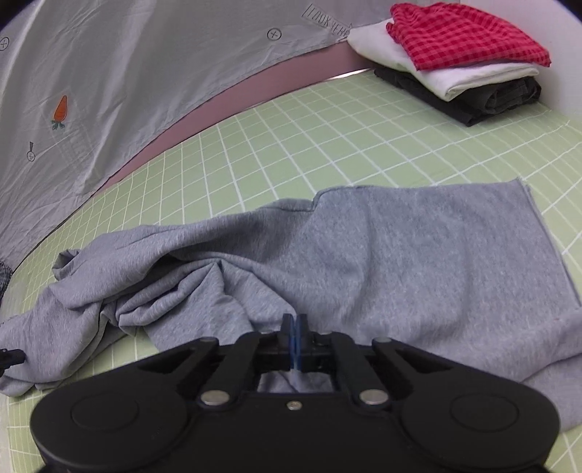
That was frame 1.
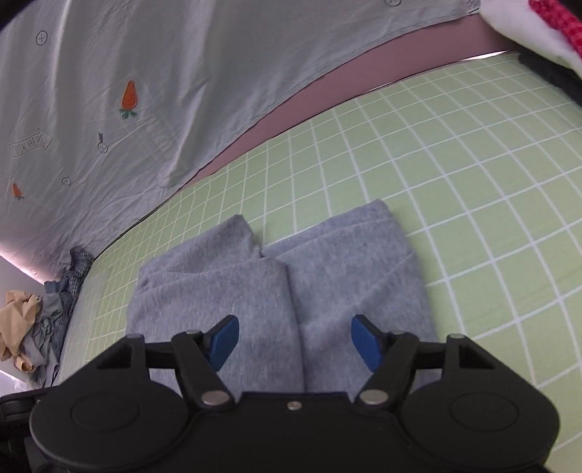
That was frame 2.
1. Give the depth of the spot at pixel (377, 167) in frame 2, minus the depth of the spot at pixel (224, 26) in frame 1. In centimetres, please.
-9.5 centimeters
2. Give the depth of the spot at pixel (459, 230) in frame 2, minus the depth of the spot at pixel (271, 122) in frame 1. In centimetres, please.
-22.3 centimeters
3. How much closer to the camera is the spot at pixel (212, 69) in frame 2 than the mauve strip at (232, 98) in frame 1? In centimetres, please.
12.9 centimeters
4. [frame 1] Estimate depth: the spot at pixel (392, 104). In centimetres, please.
roughly 35.5 centimeters
